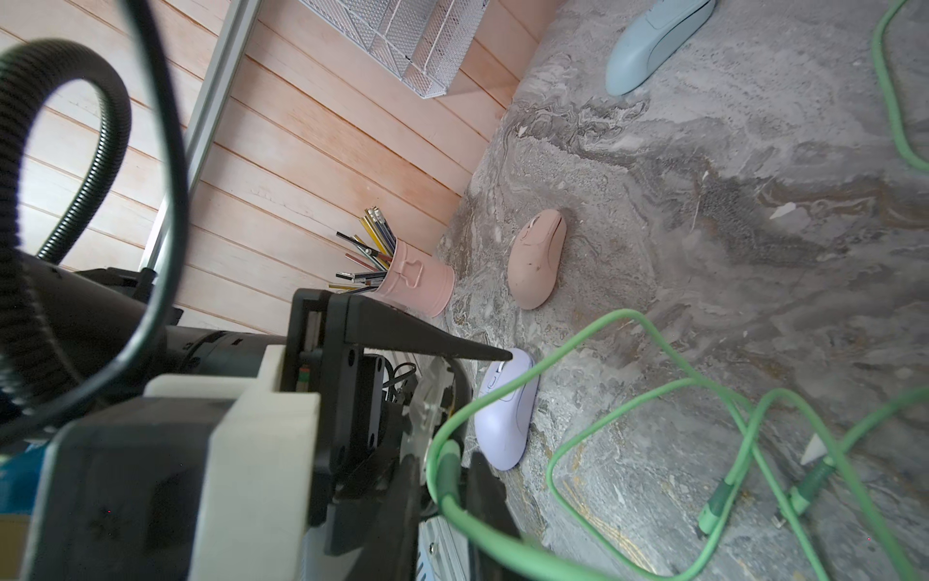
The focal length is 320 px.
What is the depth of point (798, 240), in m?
0.195
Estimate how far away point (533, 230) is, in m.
0.361
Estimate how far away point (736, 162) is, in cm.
24.0
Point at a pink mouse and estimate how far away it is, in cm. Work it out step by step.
Pixel: (538, 260)
Opposite edges: (524, 309), (545, 209)
Span in pixels = √((545 - 524)² + (309 - 209)²) = 102 px
Actual span ≈ 10.8 cm
Distance = focal length · actual span / span in pixels = 320 · 10.8 / 102 = 33.9 cm
